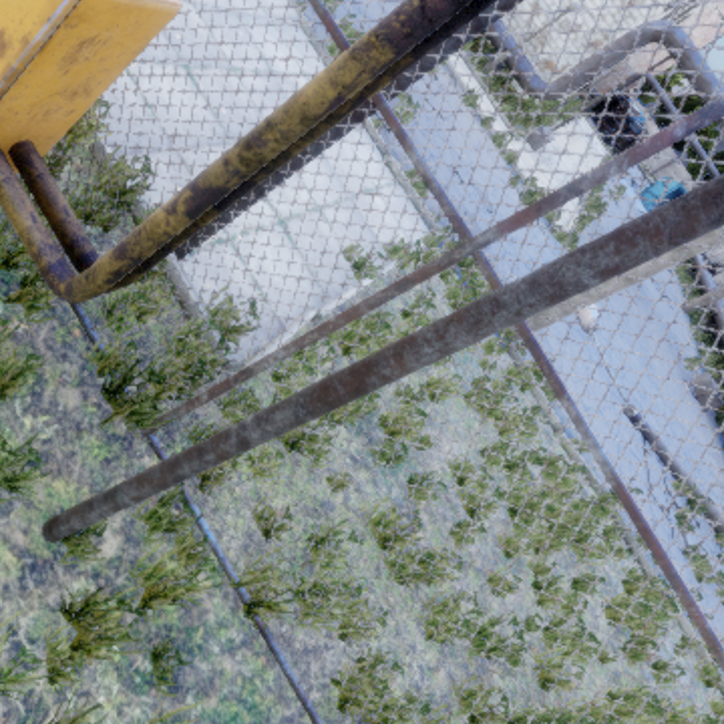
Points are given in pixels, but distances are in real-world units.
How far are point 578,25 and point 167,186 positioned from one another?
24313 mm

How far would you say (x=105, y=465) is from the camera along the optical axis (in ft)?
12.5

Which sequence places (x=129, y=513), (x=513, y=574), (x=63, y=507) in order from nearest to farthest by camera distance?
(x=63, y=507), (x=129, y=513), (x=513, y=574)

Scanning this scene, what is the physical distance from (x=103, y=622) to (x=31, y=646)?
13.5 inches

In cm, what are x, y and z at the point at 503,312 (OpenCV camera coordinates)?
(42, -17, 205)

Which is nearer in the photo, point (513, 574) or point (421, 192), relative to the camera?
point (513, 574)

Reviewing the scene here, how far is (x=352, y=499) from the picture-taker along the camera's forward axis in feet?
18.7

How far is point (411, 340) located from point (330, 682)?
3.29 metres

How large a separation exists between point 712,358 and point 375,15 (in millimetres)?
24275

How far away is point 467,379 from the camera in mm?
8802

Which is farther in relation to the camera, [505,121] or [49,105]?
[505,121]

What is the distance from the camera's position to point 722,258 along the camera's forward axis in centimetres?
5707

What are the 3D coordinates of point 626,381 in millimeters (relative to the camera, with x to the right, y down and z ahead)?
(6042, 270, 16385)

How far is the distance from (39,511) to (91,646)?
2.38 feet

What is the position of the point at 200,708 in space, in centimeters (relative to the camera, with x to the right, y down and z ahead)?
(-92, 186, 377)

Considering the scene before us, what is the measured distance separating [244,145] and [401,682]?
4425 mm

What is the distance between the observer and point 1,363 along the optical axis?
321cm

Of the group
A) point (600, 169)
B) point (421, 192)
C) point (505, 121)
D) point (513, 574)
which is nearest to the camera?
point (600, 169)

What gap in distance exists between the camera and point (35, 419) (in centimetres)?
351

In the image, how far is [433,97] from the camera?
1438cm

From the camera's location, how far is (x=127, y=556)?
371 cm

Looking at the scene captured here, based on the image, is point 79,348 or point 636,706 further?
point 636,706

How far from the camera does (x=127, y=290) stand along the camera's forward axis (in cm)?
403
